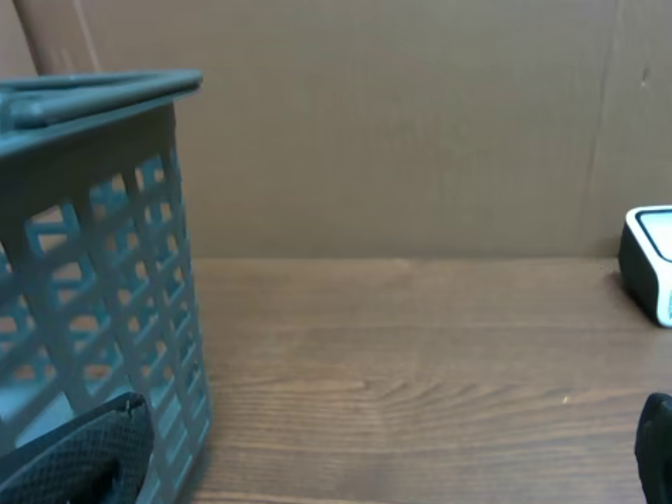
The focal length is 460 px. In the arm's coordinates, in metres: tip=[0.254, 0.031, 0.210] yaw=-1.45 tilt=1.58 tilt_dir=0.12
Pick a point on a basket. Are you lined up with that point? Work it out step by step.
Basket: at (64, 307)
Going straight down, the gripper lands: below the picture
Error right in the picture ≈ -0.129 m
Error up in the picture ≈ 0.084 m
Picture right, in the arm's axes = (cos(yaw), sin(yaw)) = (cos(-1.45), sin(-1.45)) = (0.121, -0.993)
Picture up, in the arm's axes = (-sin(yaw), cos(yaw)) = (0.993, 0.121)
Move = error right × picture right + error up × picture up = -0.129 × (0.121, -0.993) + 0.084 × (0.993, 0.121) = (0.068, 0.138) m
New position = tip + move = (0.254, 0.031) + (0.068, 0.138) = (0.322, 0.169) m
Distance to move = √(0.068² + 0.138²) = 0.154 m
Lined up (within 0.02 m)? 0.154 ≥ 0.02, so no
